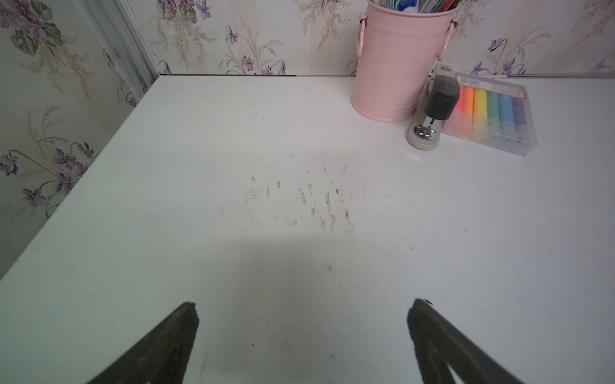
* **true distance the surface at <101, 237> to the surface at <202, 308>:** 5 inches
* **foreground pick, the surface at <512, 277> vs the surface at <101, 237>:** the surface at <512, 277>
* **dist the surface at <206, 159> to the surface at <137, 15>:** 11 inches
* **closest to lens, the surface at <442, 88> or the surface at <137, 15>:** the surface at <442, 88>
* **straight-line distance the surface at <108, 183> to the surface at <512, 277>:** 17 inches
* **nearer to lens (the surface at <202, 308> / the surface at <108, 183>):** the surface at <202, 308>
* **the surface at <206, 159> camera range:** 11 inches
